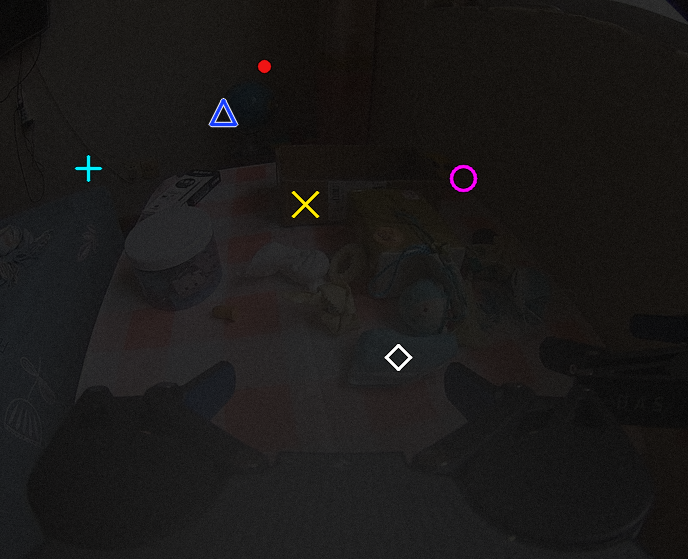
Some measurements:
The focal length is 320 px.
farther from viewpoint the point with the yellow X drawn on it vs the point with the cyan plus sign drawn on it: the point with the cyan plus sign drawn on it
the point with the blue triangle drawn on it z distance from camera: 102.5cm
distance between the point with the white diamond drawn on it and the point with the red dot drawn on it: 131.0cm
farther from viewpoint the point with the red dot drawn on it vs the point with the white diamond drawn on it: the point with the red dot drawn on it
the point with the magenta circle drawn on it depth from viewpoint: 56.1cm
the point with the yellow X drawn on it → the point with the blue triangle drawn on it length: 93.3cm
